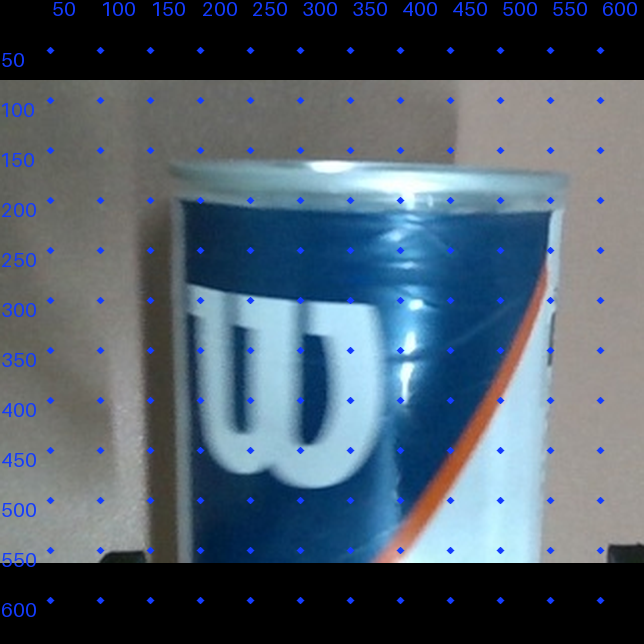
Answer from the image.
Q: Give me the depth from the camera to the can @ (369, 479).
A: roughly 11.6 cm
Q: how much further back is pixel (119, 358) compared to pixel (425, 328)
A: roughly 6.7 cm
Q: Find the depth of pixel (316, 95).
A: roughly 17.7 cm
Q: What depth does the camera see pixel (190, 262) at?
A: roughly 12.7 cm
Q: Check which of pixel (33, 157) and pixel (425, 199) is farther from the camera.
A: pixel (33, 157)
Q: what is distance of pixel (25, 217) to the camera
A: roughly 17.0 cm
